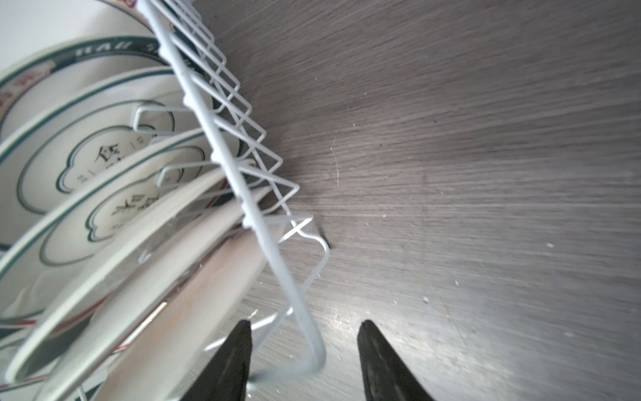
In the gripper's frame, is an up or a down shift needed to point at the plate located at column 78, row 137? Up
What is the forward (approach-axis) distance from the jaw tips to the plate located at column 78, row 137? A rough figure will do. Approximately 6 centimetres
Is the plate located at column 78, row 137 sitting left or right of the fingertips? Left
